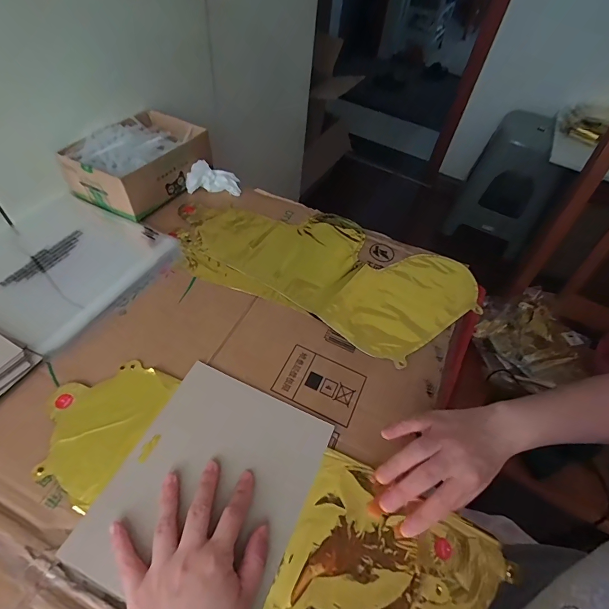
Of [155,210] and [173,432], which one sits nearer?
[173,432]

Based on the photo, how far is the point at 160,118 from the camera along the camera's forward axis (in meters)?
0.617

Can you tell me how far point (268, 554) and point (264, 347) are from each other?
0.200m

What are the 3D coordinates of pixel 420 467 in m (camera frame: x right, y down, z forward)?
(0.102, 0.143, 0.316)

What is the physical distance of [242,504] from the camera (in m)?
0.311

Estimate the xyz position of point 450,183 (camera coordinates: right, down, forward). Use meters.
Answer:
(0.929, -0.767, 2.278)

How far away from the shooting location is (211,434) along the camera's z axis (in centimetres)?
35.7

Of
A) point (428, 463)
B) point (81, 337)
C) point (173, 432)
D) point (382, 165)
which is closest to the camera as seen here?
point (428, 463)

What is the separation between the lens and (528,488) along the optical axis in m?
0.721

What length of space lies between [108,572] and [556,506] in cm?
78.6

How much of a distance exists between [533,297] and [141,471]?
942mm

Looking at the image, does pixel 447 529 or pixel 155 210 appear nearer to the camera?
pixel 447 529

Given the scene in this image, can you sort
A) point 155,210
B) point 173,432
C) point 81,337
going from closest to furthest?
point 173,432 → point 81,337 → point 155,210

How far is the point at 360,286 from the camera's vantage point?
49.8 cm

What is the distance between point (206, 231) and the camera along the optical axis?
53.0 centimetres

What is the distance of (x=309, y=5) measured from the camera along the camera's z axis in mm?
902

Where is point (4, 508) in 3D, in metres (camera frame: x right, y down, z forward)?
(-0.253, 0.172, 0.307)

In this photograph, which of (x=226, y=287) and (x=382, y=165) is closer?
(x=226, y=287)

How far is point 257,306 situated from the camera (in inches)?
17.86

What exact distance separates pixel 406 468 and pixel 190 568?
187 millimetres

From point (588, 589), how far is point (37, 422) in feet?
1.539

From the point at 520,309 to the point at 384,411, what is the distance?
2.309ft

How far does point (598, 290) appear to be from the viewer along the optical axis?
925mm
